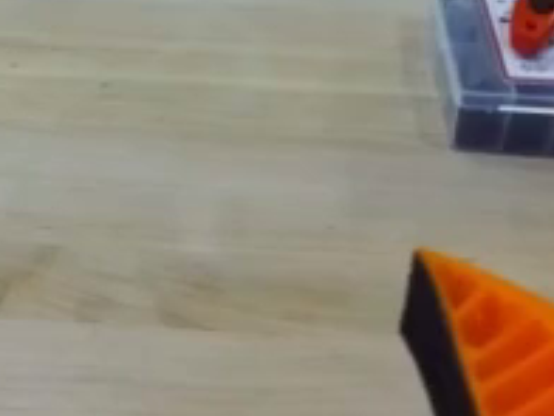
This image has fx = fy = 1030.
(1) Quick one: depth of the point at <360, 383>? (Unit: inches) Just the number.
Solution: 15.3
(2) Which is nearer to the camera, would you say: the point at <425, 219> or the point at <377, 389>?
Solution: point at <377, 389>
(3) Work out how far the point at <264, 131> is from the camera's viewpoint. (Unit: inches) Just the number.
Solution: 20.3
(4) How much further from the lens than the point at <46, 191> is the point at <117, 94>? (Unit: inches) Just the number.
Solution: 2.8
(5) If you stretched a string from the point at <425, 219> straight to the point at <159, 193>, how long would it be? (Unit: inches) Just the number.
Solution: 4.7
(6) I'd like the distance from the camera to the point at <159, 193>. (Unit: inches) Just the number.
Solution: 18.4
